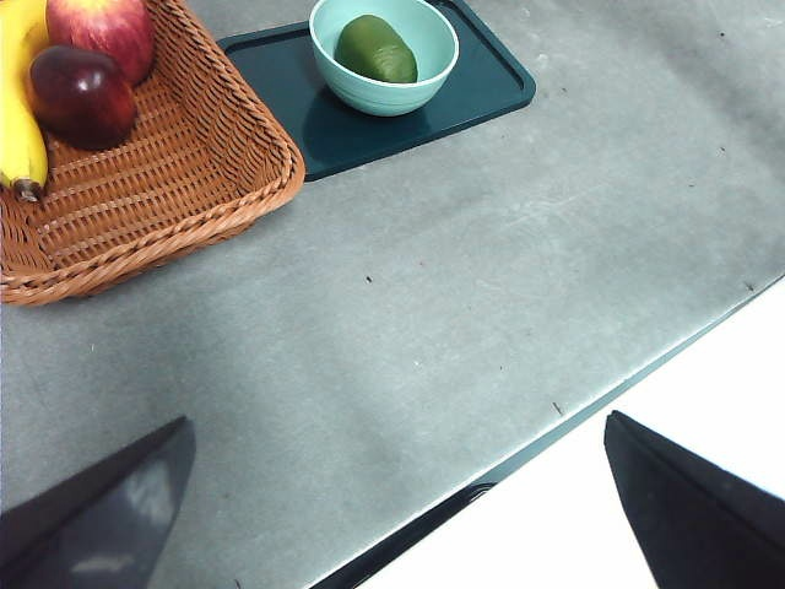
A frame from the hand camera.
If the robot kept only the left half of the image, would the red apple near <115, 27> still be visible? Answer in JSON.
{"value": "yes"}
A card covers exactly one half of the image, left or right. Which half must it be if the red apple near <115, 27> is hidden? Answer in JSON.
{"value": "left"}
